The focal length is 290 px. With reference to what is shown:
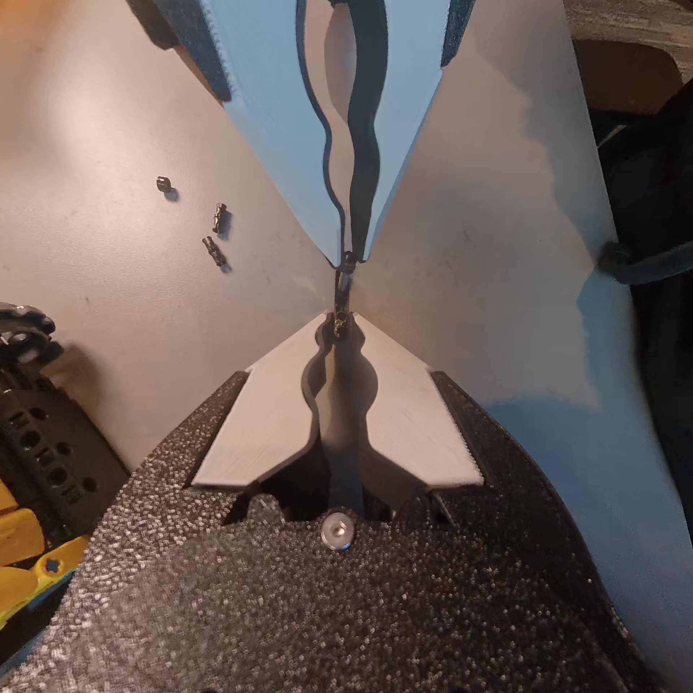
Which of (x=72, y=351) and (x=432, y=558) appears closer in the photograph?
(x=432, y=558)

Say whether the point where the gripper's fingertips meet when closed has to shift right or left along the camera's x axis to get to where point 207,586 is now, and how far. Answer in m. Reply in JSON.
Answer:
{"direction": "left", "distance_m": 0.022}

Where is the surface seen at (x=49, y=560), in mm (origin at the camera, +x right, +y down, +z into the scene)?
(-86, 62, 84)

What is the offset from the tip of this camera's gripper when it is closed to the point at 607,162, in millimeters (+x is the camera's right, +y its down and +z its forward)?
(191, -121, 60)

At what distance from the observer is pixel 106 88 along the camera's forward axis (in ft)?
0.553

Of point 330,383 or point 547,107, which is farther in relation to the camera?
point 547,107

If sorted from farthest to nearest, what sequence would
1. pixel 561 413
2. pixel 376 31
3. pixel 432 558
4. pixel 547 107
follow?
pixel 547 107 → pixel 561 413 → pixel 376 31 → pixel 432 558

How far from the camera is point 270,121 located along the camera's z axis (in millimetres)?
76

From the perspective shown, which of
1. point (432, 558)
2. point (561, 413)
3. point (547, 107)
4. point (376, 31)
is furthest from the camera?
point (547, 107)

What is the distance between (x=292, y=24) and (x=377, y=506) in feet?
0.547

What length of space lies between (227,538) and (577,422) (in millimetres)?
182

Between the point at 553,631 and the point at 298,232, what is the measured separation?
17.1 centimetres

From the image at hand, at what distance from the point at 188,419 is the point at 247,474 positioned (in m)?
0.027

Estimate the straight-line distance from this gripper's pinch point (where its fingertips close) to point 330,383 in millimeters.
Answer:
35

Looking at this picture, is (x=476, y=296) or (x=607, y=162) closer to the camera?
(x=476, y=296)

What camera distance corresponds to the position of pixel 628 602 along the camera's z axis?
5.54 inches

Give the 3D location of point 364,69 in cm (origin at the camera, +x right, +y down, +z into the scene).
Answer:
(0.5, -8.1, 8.5)

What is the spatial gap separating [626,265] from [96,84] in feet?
1.084

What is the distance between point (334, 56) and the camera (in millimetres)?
108

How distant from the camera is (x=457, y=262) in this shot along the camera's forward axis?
17.2 centimetres

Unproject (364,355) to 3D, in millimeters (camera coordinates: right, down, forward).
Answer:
(6, 3, 104)

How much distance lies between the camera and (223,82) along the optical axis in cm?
6.8

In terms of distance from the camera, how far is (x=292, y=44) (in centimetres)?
6.8

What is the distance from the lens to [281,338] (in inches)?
5.91

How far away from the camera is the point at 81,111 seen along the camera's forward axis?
0.537ft

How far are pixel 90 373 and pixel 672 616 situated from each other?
302 mm

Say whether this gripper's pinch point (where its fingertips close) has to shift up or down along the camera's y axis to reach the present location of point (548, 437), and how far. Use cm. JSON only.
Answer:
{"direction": "down", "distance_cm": 6.3}
